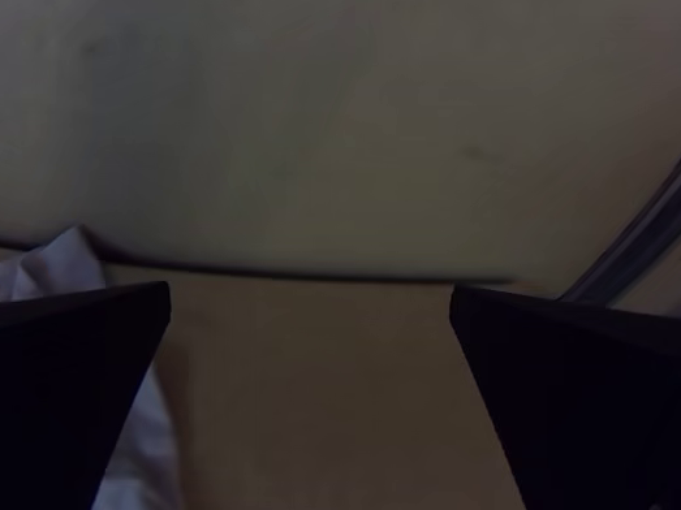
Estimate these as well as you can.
Prompt: please estimate depth for the surface at (121, 68)
Roughly is fine.
Response: 218 millimeters

Prompt: is the surface at (176, 255) nearer to camera compared to the surface at (554, 282)
Yes or no?
Response: yes

Prompt: Need depth of the surface at (129, 8) from the camera. Roughly is fine.
Response: 189 millimeters

Prompt: camera to the surface at (421, 336) longer than camera to the surface at (171, 338)? Yes or no?
Response: yes

Prompt: Compute the depth of the surface at (302, 327) in camera coordinates. Roughly is fine.
Response: 349 millimeters

Prompt: What's the spatial distance between the surface at (121, 68) and the surface at (171, 338)? Roughly is fine.
Response: 195 millimeters

